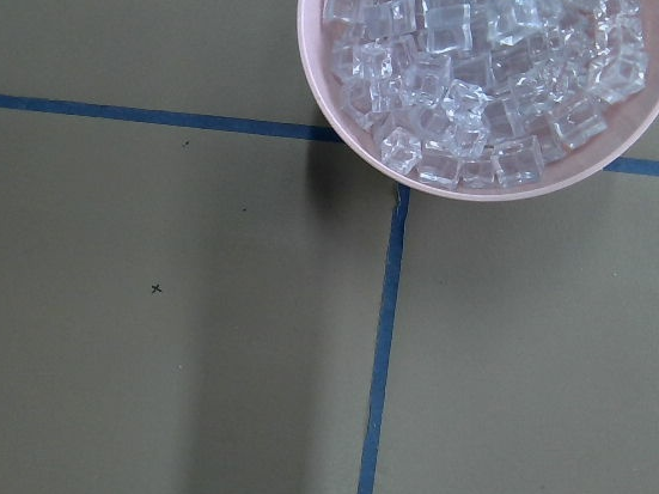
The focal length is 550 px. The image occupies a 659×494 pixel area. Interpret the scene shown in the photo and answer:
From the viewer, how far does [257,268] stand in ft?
1.30

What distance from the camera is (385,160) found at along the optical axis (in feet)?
1.08

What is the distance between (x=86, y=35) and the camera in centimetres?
41.3

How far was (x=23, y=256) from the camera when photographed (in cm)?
41.1

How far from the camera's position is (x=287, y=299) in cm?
39.5

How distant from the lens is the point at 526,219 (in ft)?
1.26

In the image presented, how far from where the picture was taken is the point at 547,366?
381mm

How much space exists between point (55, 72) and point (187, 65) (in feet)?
0.34

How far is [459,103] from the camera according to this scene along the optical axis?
12.88 inches

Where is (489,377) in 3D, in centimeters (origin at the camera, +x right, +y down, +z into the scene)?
(11.0, 8.9, 38.3)

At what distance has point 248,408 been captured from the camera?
395mm

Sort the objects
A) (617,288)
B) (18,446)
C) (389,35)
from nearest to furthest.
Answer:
1. (389,35)
2. (617,288)
3. (18,446)

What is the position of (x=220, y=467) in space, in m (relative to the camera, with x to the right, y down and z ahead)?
(-0.078, 0.157, 0.395)

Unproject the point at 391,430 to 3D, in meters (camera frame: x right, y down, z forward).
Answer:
(0.043, 0.127, 0.387)

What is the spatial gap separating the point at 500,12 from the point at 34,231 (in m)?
0.36

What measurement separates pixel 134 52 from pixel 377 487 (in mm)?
362

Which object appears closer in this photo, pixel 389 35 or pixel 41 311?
pixel 389 35

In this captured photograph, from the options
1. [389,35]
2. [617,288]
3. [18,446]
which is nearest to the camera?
[389,35]

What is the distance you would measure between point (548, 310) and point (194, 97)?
11.57 inches

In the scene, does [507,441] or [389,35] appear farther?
[507,441]

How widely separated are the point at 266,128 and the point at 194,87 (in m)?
0.06

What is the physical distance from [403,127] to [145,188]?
0.647 feet

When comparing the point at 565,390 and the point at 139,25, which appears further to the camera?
the point at 139,25
